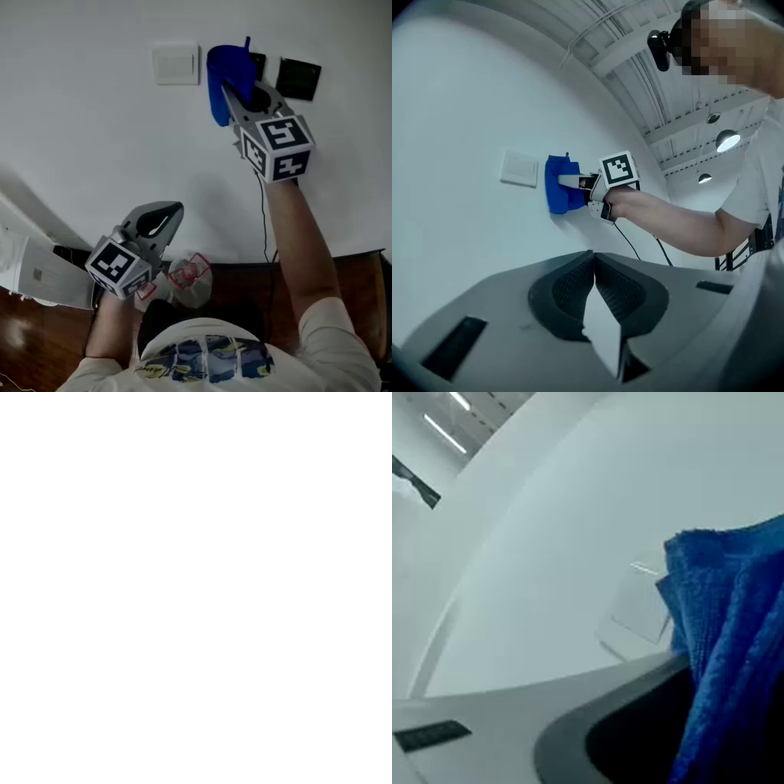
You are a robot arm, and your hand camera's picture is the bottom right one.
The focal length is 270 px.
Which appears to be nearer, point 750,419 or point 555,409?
point 750,419

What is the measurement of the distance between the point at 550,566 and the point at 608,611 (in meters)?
0.198

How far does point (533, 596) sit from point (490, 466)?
3.454ft

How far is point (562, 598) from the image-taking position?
32.6 centimetres

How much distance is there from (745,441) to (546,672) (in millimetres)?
283

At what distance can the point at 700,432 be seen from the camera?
253 millimetres

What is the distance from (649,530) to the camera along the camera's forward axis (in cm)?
24.3

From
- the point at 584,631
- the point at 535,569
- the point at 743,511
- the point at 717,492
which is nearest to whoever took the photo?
the point at 743,511

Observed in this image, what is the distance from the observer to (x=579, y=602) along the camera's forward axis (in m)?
0.291

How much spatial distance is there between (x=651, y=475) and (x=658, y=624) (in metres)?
0.194

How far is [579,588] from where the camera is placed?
305mm

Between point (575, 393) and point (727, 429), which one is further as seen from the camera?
point (575, 393)

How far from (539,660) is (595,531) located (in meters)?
0.154

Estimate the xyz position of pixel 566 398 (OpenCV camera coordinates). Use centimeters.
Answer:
(-18.4, -88.8, 122.2)

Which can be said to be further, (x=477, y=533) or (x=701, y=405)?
(x=477, y=533)

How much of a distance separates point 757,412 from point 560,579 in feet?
0.953

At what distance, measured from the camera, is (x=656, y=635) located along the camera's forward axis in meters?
0.170

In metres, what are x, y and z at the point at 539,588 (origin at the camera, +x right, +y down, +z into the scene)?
(-0.065, 0.000, 0.404)

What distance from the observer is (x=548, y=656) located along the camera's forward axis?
29.7 cm

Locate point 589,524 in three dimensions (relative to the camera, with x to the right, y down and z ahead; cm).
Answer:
(0.0, -8.0, 36.3)

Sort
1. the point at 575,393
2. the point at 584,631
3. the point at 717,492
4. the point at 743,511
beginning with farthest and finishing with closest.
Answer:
the point at 575,393, the point at 584,631, the point at 717,492, the point at 743,511

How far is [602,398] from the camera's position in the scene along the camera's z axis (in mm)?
1153

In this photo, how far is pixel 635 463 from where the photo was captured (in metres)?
0.352
